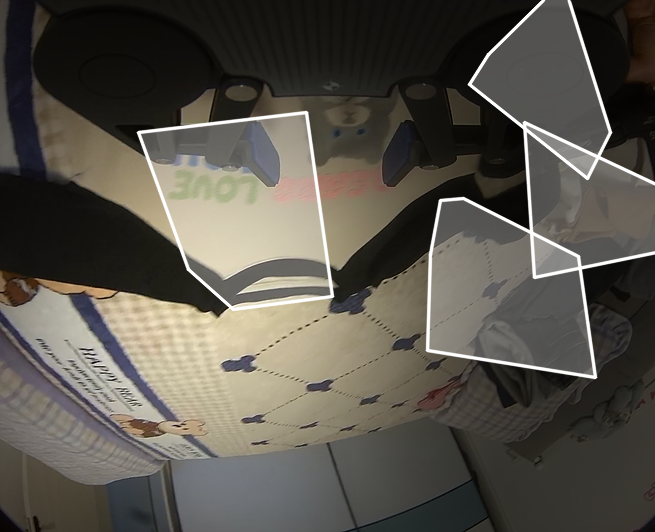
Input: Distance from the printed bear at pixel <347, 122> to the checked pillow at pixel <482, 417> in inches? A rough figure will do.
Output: 40
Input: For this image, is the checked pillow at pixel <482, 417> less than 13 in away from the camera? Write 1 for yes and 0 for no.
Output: 0
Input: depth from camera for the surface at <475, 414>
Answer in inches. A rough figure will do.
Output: 33
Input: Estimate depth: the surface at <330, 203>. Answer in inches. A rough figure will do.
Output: 11
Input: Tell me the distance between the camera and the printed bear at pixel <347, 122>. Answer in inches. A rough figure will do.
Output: 9
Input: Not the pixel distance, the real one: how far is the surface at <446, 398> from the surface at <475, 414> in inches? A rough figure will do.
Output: 5
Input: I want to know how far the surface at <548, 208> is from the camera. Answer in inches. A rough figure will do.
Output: 13
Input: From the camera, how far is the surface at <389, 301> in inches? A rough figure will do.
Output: 17
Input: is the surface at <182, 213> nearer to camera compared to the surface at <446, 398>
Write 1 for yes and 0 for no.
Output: 1
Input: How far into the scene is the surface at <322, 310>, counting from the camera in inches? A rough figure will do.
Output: 16
